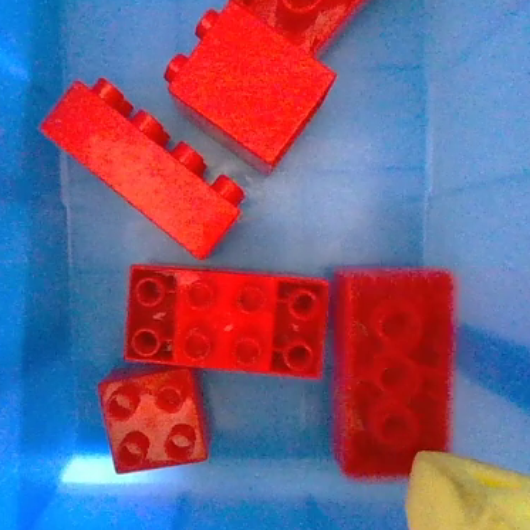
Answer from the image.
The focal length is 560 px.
How far should the jaws open to grab the small red lego at pixel (152,408) in cm?
=> Close to 3.2 centimeters.
Along whichever side is longest, how long is the long red lego at pixel (193,318) in cm?
=> Looks like 6.1 centimeters.
Grasp planning: width of the long red lego at pixel (193,318) in cm?
=> roughly 2.9 centimeters
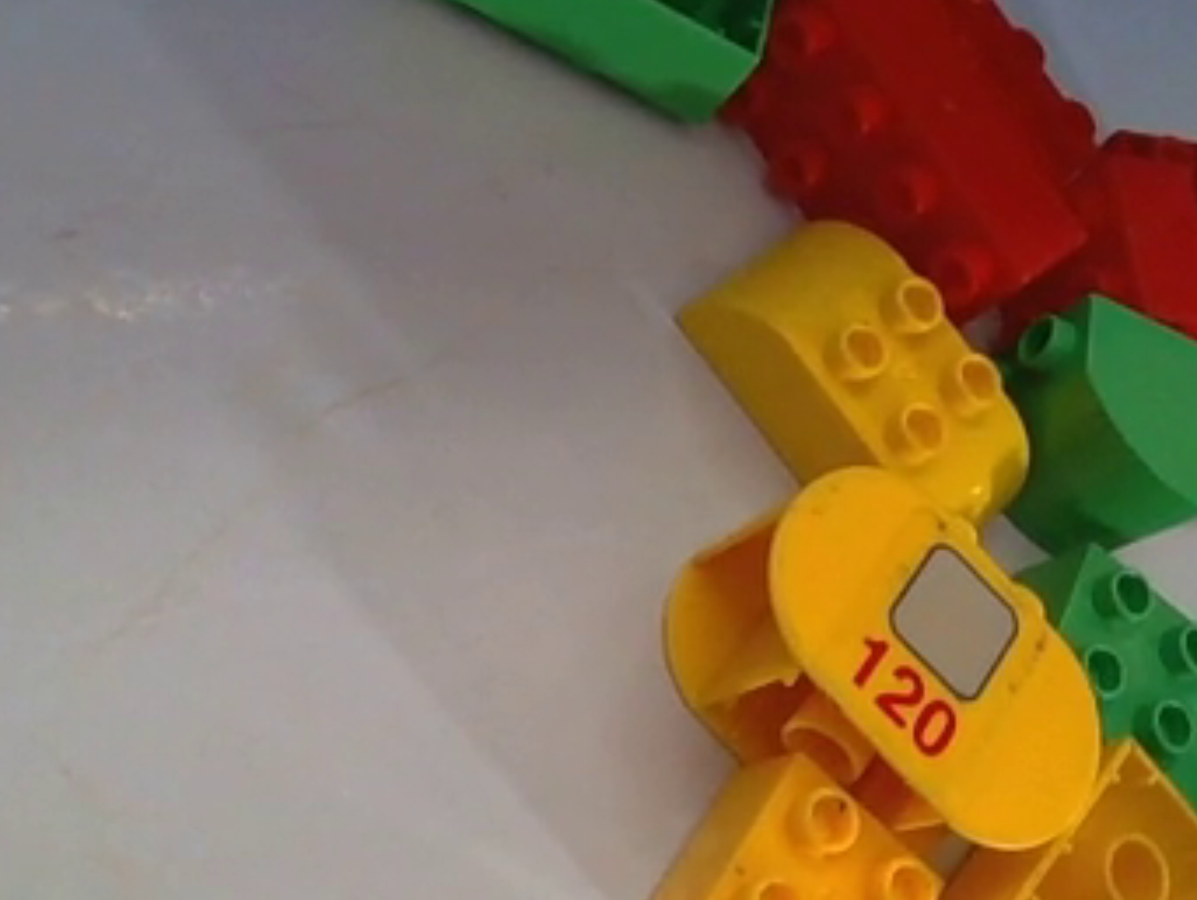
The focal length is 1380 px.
How far should the jaws open to grab the yellow lego at pixel (827,337) in cm?
=> Close to 3.5 centimeters.
Along whichever side is longest, how long is the yellow lego at pixel (827,337) in cm?
=> Looks like 5.6 centimeters.
